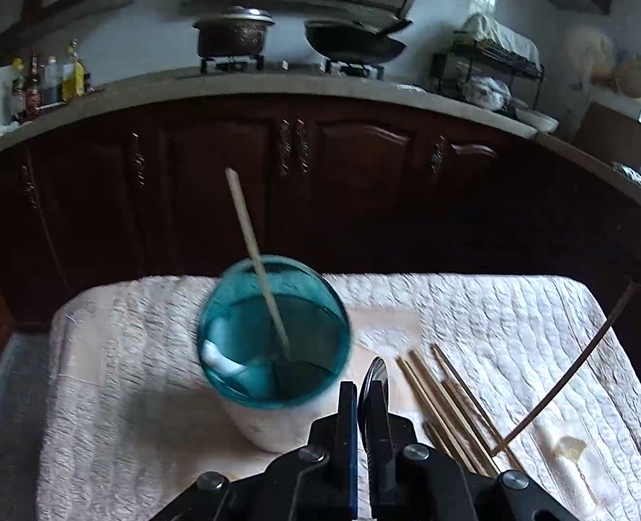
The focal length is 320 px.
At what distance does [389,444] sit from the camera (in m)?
0.076

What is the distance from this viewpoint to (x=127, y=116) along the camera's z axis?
2.168ft

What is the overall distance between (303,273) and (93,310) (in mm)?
286

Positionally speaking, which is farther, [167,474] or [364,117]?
[364,117]

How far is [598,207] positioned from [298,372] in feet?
3.101

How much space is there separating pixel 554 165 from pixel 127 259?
1.391m

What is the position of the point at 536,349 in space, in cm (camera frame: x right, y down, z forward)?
(31.5, 12.2, 38.1)

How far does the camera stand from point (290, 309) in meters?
0.280

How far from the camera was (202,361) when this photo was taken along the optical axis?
0.687 feet

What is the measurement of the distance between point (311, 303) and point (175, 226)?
0.746 meters

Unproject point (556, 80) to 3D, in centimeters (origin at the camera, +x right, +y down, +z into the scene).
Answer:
(115.2, -100.3, 113.2)

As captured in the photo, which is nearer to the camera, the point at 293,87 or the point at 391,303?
the point at 391,303

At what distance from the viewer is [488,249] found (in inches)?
45.07

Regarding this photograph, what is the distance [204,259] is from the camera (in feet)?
3.147

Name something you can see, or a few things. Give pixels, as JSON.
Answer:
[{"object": "metal spoon", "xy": [375, 375]}]

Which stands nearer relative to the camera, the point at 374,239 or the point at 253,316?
the point at 253,316

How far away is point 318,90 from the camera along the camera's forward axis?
28.50 inches

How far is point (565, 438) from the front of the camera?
26.0 cm
